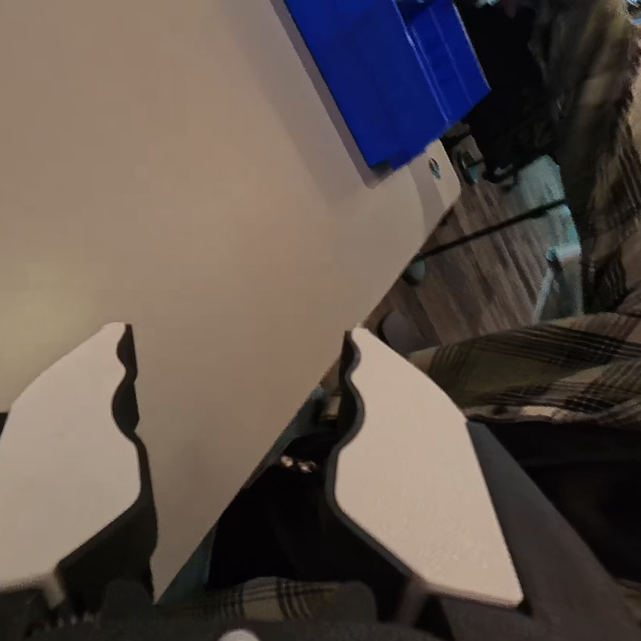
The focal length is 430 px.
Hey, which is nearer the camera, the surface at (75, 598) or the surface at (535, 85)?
surface at (75, 598)

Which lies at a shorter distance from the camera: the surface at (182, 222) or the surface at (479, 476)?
surface at (479, 476)

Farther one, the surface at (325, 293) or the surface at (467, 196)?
surface at (467, 196)

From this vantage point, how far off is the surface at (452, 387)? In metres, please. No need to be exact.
0.50

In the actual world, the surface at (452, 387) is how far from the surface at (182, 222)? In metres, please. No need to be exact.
0.34

